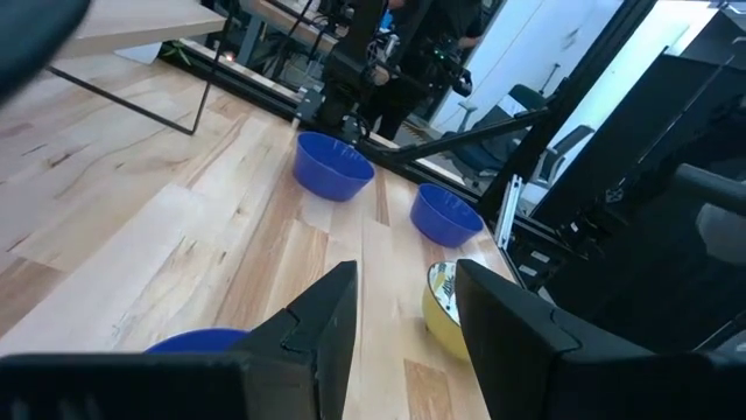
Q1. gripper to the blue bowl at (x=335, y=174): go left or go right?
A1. The blue bowl at (x=335, y=174)? left.

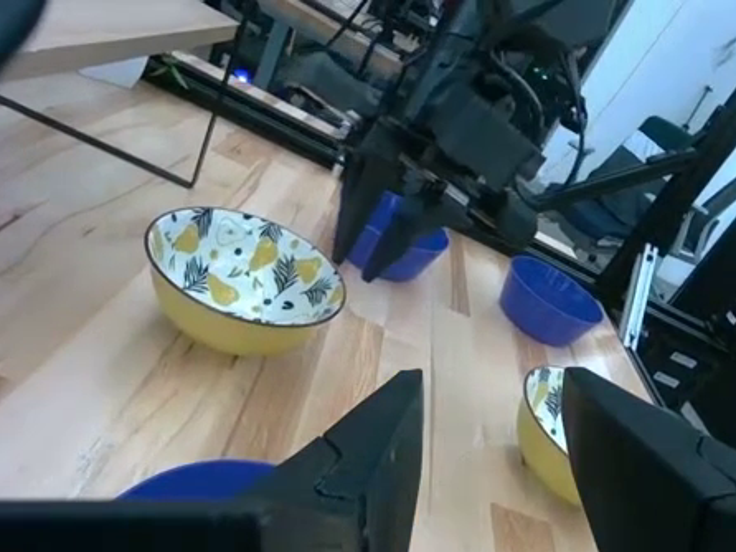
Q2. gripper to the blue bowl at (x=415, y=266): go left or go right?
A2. The blue bowl at (x=415, y=266)? left.

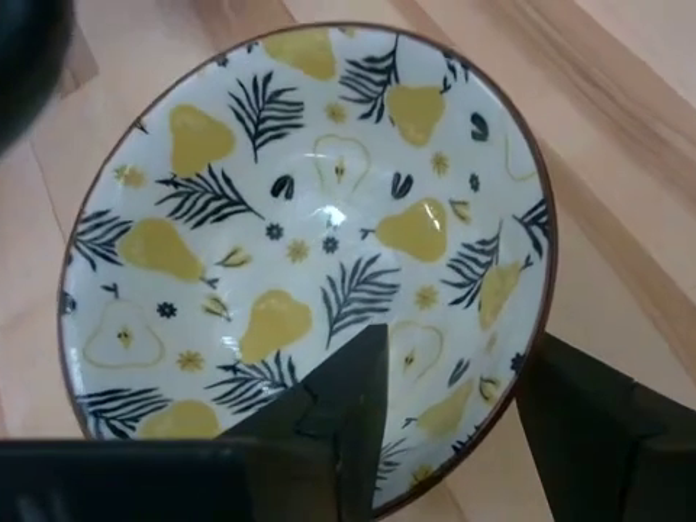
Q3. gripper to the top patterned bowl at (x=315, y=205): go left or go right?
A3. The top patterned bowl at (x=315, y=205)? left.

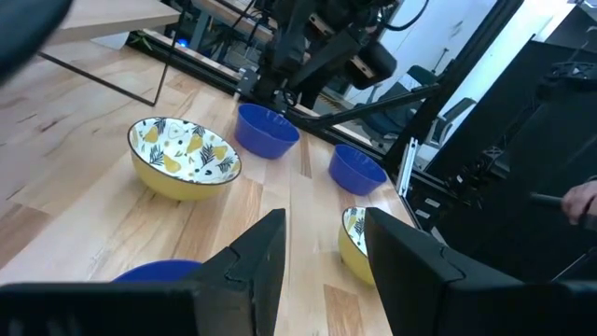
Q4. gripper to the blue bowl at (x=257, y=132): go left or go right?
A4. The blue bowl at (x=257, y=132)? left.

